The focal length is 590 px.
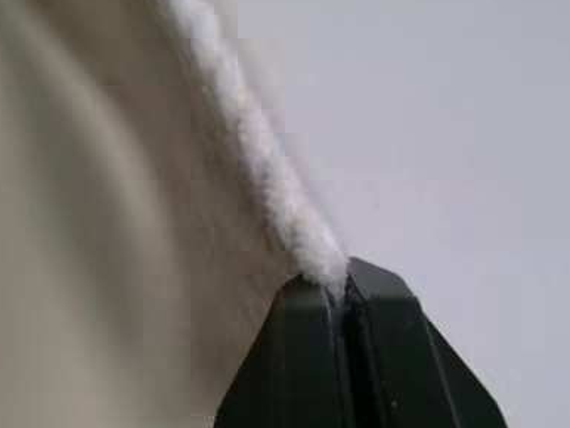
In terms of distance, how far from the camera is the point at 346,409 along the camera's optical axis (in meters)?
0.06

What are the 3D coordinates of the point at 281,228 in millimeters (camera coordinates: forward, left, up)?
(88, 1, -2)

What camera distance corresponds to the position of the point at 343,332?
0.08 m

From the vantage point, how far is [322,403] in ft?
0.20

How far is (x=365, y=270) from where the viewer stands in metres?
0.09

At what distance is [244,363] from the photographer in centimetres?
7.1

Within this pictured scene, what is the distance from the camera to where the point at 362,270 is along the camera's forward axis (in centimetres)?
8.5

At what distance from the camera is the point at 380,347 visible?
6.8 cm

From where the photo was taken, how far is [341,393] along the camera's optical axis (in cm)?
6.5

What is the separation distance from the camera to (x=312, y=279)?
84 millimetres

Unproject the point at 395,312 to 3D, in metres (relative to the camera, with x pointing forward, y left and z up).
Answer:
(0.074, -0.014, -0.012)

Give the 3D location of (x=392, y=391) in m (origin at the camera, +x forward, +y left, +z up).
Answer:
(0.063, -0.012, -0.020)
